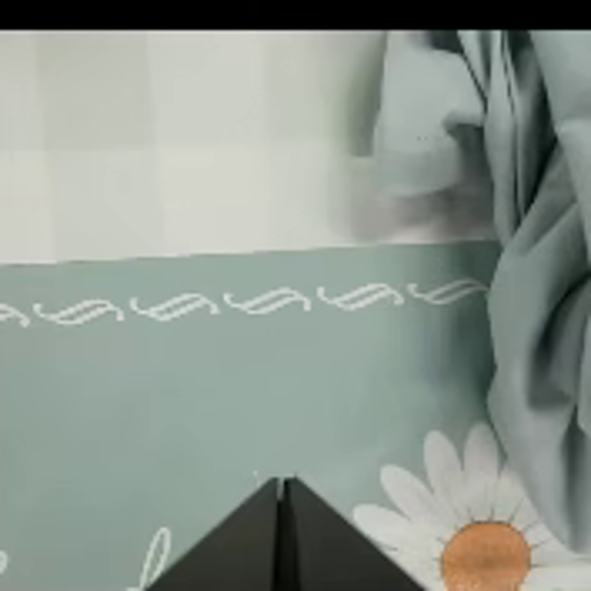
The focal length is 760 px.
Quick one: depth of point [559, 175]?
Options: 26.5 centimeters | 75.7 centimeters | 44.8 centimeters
26.5 centimeters

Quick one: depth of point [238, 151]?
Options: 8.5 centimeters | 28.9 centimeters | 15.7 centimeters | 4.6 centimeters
28.9 centimeters

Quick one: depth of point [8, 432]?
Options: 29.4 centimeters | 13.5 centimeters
29.4 centimeters

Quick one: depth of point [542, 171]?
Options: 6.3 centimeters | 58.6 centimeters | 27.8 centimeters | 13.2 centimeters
27.8 centimeters

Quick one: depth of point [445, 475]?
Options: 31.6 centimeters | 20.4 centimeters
31.6 centimeters

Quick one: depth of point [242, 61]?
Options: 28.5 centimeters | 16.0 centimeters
28.5 centimeters

